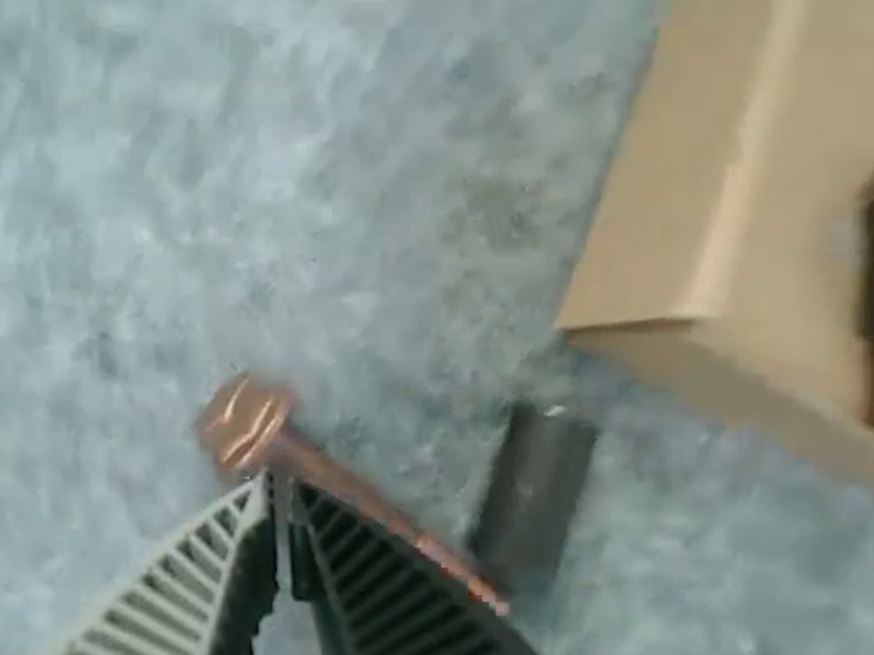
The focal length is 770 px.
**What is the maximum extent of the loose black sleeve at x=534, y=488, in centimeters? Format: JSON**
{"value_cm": 3.9}

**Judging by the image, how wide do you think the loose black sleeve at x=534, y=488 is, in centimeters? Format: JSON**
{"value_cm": 1.8}

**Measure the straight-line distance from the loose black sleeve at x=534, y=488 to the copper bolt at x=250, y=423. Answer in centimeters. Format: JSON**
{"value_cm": 5.8}

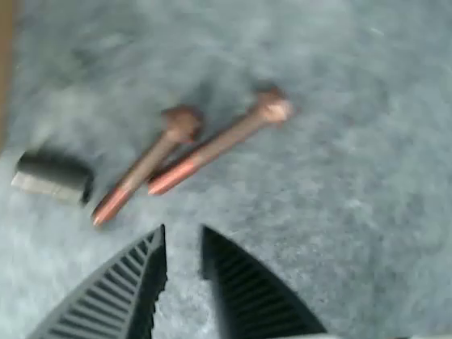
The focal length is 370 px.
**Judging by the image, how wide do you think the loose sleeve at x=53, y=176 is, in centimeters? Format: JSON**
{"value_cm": 2.1}

